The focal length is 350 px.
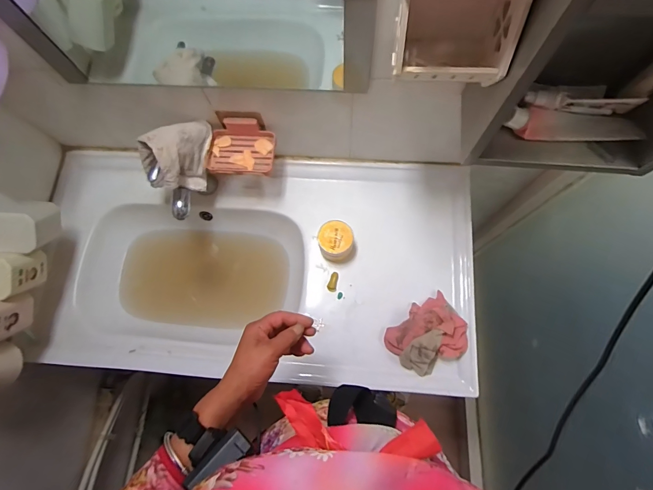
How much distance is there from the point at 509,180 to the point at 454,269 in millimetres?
278

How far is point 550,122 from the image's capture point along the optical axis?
0.50 meters

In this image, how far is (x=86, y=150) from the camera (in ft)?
2.50

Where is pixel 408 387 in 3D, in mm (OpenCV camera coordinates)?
(150, 258, 637)

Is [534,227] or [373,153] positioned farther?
[534,227]

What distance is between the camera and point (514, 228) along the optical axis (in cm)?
91.7

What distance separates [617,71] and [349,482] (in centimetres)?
60.9

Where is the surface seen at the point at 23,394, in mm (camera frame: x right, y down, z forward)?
(-593, 292, 688)

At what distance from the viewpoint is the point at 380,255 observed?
0.72 meters

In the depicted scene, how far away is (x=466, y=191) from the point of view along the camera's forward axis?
0.72 meters

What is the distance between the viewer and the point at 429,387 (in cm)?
63.5

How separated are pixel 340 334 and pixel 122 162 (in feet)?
2.03

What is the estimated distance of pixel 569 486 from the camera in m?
0.68

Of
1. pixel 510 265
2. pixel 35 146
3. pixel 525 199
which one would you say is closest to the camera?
pixel 35 146

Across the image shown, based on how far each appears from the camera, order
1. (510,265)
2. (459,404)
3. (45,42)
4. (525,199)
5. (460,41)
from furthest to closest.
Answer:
(459,404), (510,265), (525,199), (45,42), (460,41)

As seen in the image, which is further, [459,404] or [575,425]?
[459,404]

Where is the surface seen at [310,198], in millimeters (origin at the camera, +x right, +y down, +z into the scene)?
(-35, -101, 764)

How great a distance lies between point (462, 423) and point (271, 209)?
0.99 m

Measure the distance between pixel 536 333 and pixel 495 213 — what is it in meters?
0.32

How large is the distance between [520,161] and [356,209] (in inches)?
13.09

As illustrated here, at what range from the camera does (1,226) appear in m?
0.53

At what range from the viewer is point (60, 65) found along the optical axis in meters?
0.51

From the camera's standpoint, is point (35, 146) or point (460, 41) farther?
point (35, 146)
